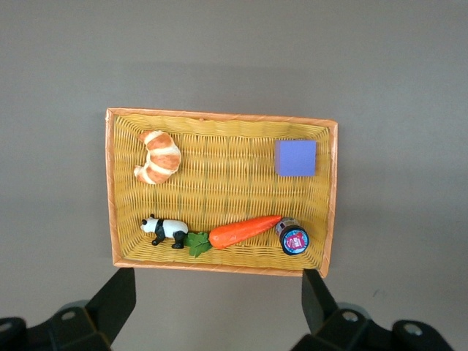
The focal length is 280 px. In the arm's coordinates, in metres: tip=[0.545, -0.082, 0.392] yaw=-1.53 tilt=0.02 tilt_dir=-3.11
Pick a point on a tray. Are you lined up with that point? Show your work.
Tray: at (227, 182)
Going straight down, the gripper lands at: (231, 188)
Error right in the image ≈ -0.009 m
Error up in the image ≈ 0.011 m
Image right, in the arm's axes = (cos(yaw), sin(yaw)) = (cos(-1.53), sin(-1.53)) = (0.041, -0.999)
Image up, in the arm's axes = (-sin(yaw), cos(yaw)) = (0.999, 0.041)
Move = error right × image right + error up × image up = -0.009 × (0.041, -0.999) + 0.011 × (0.999, 0.041) = (0.011, 0.009) m
Target = tip + move = (0.545, -0.082) + (0.011, 0.009) = (0.556, -0.073) m
Length of the move = √(0.011² + 0.009²) = 0.014 m
Lined up (within 0.02 m)? 0.014 < 0.02, so yes
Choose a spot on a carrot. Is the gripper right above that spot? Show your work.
Carrot: at (229, 234)
Going straight down, the gripper lands at: (231, 188)
Error right in the image ≈ -0.003 m
Error up in the image ≈ -0.083 m
Image right, in the arm's axes = (cos(yaw), sin(yaw)) = (cos(-1.53), sin(-1.53)) = (0.041, -0.999)
Image up, in the arm's axes = (-sin(yaw), cos(yaw)) = (0.999, 0.041)
Move = error right × image right + error up × image up = -0.003 × (0.041, -0.999) + (-0.083) × (0.999, 0.041) = (-0.083, 0.000) m
Target = tip + move = (0.545, -0.082) + (-0.083, 0.000) = (0.462, -0.082) m
Length of the move = √((-0.083)² + 0.000²) = 0.083 m
Lined up (within 0.02 m)? 0.083 ≥ 0.02, so no
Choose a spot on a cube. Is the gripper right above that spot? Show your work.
Cube: at (295, 155)
Going straight down, the gripper lands at: (231, 188)
Error right in the image ≈ 0.111 m
Error up in the image ≈ 0.064 m
Image right, in the arm's axes = (cos(yaw), sin(yaw)) = (cos(-1.53), sin(-1.53)) = (0.041, -0.999)
Image up, in the arm's axes = (-sin(yaw), cos(yaw)) = (0.999, 0.041)
Move = error right × image right + error up × image up = 0.111 × (0.041, -0.999) + 0.064 × (0.999, 0.041) = (0.068, -0.108) m
Target = tip + move = (0.545, -0.082) + (0.068, -0.108) = (0.613, -0.190) m
Length of the move = √(0.068² + (-0.108)²) = 0.128 m
Lined up (within 0.02 m)? 0.128 ≥ 0.02, so no
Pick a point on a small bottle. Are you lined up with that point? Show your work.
Small bottle: at (293, 235)
Going straight down, the gripper lands at: (231, 188)
Error right in the image ≈ 0.105 m
Error up in the image ≈ -0.071 m
Image right, in the arm's axes = (cos(yaw), sin(yaw)) = (cos(-1.53), sin(-1.53)) = (0.041, -0.999)
Image up, in the arm's axes = (-sin(yaw), cos(yaw)) = (0.999, 0.041)
Move = error right × image right + error up × image up = 0.105 × (0.041, -0.999) + (-0.071) × (0.999, 0.041) = (-0.067, -0.108) m
Target = tip + move = (0.545, -0.082) + (-0.067, -0.108) = (0.478, -0.190) m
Length of the move = √((-0.067)² + (-0.108)²) = 0.127 m
Lined up (within 0.02 m)? 0.127 ≥ 0.02, so no
